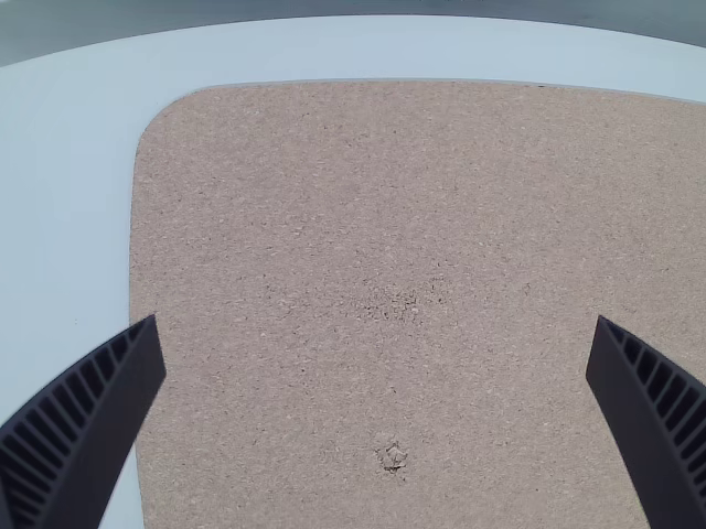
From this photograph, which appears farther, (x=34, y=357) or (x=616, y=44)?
(x=616, y=44)

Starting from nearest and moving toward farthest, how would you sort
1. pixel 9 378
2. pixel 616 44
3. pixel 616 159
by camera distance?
pixel 9 378 → pixel 616 159 → pixel 616 44

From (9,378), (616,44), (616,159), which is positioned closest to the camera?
(9,378)

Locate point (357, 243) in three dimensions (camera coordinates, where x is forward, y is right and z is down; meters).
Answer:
(0.284, -0.010, -0.015)

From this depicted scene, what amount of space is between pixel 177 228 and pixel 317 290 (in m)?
0.07

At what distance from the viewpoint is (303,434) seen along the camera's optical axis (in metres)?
0.26

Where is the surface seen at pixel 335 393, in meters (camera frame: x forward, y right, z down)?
(0.267, -0.020, 0.053)

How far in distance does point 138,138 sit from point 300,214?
0.10 m

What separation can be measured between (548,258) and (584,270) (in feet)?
0.07

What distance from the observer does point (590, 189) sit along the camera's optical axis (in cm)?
30.4

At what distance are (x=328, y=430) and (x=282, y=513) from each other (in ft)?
0.15

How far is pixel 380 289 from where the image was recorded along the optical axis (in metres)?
0.28

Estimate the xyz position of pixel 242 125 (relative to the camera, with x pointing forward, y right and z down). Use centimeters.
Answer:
(29.2, -6.9, -7.6)

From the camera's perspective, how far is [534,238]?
0.29 m

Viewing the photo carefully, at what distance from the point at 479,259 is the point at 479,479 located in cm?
10.5

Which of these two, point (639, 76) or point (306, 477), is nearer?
point (306, 477)

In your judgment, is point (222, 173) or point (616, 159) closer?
point (222, 173)

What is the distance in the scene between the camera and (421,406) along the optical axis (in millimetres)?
270

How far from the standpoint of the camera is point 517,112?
30.9cm

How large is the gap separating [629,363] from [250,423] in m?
0.19

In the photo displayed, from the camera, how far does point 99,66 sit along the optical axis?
29.4 centimetres

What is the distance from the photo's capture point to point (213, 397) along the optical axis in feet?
0.86

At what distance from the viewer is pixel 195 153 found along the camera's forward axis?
286 millimetres
